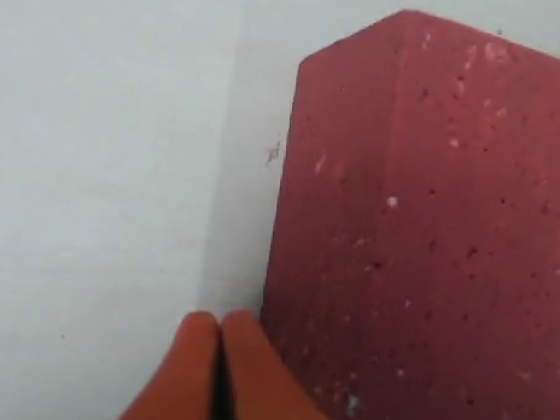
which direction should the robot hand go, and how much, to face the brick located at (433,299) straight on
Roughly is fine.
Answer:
5 cm right and 0 cm up.
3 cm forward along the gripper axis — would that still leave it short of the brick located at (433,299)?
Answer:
no
